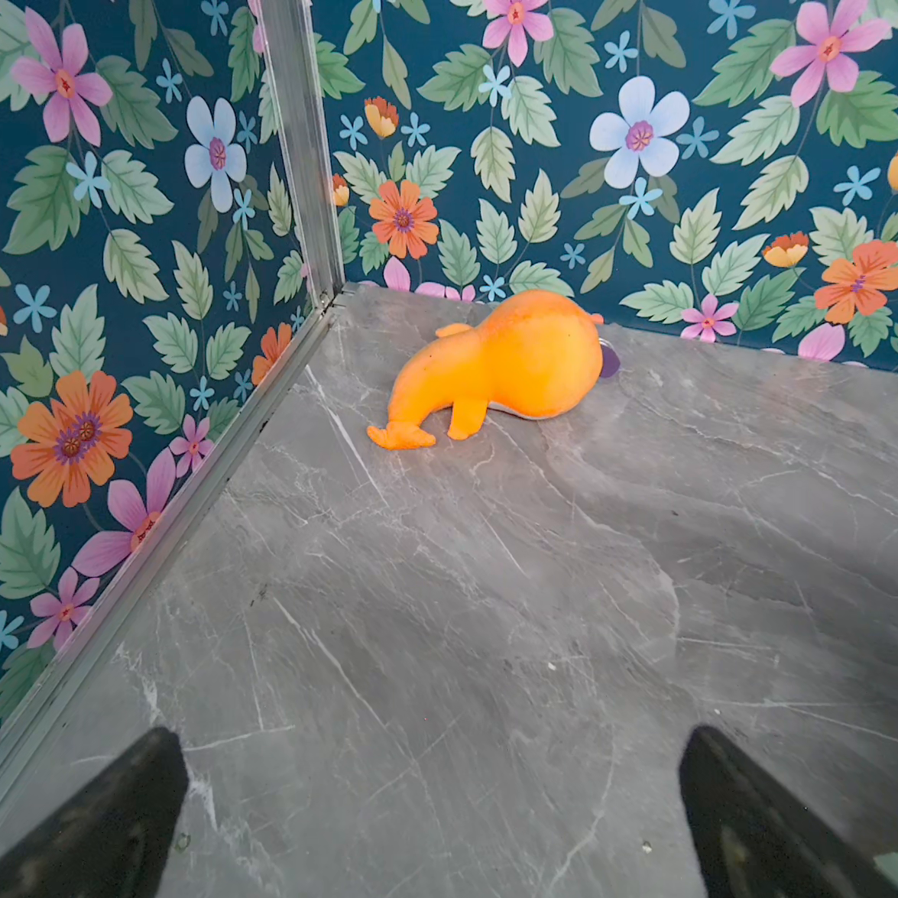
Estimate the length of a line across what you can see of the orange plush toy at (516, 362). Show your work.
Real size: about 19.6 cm
Endpoints: (389, 409), (597, 333)
Size in the image = sqrt((597 - 389)^2 + (409 - 333)^2) = 221 px
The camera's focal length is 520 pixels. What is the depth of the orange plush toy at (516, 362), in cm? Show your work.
Distance from the camera = focal length * real size / size in the image = 520 * 19.6 / 221 = 46.1 cm
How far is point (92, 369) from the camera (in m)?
0.395
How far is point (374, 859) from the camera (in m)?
0.283
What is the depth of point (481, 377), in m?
0.467
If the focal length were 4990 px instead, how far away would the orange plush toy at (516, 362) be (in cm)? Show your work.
Distance from the camera = focal length * real size / size in the image = 4990 * 19.6 / 221 = 442.6 cm
